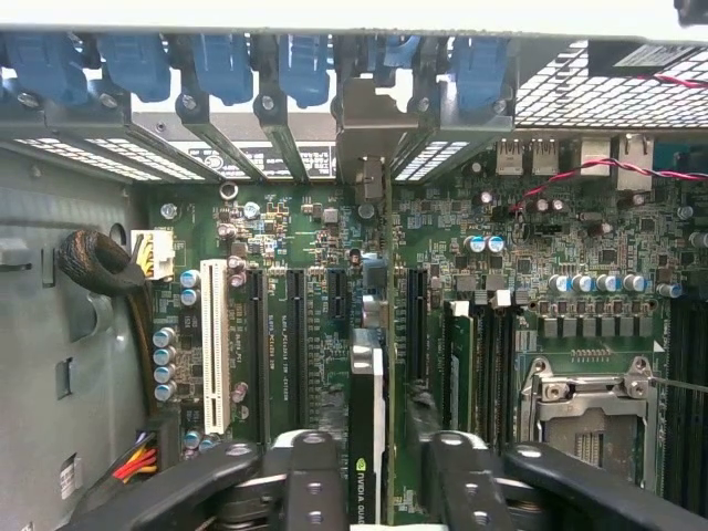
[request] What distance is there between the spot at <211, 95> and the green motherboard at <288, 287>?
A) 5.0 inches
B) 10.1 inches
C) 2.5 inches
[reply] A
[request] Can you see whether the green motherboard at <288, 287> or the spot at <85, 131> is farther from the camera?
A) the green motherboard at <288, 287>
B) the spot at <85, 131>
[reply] A
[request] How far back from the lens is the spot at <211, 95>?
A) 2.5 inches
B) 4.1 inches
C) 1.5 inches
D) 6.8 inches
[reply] B
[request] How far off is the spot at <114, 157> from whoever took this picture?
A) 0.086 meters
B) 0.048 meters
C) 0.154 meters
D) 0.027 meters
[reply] C
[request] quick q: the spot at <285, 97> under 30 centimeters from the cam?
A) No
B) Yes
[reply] B
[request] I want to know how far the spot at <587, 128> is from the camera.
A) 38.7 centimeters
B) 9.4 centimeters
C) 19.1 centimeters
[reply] C
